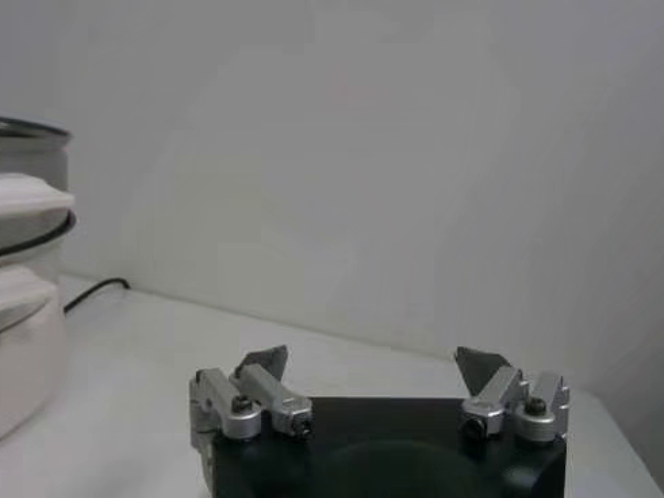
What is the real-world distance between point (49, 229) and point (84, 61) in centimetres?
35.4

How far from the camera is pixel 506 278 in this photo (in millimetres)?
525

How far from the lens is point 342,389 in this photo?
46.7 cm

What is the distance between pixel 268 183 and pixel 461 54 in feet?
0.884

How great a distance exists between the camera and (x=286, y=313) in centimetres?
59.6

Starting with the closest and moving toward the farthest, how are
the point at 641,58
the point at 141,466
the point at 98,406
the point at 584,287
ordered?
1. the point at 141,466
2. the point at 98,406
3. the point at 641,58
4. the point at 584,287

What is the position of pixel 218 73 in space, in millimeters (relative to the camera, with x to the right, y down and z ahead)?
(-137, -213, 544)

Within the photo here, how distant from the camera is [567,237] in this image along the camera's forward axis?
0.499m

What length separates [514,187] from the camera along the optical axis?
49.7 centimetres

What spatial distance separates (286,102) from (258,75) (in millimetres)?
45

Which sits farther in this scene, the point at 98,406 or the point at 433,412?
the point at 98,406

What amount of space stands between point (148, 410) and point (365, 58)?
422 millimetres

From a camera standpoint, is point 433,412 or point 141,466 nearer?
point 433,412

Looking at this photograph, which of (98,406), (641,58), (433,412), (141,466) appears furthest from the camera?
(641,58)

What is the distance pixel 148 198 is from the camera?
1.970 feet

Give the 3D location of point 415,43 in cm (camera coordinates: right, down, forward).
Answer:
(9.3, -22.6, 48.4)

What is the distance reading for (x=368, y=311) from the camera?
57.1cm

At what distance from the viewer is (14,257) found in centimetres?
29.4

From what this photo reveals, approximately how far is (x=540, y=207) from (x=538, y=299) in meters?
0.112

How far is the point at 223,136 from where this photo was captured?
1.836 feet

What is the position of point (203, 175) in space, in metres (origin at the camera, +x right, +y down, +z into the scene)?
(-0.164, -0.094, 0.576)

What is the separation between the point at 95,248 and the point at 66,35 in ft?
0.914

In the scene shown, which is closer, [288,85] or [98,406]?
[98,406]
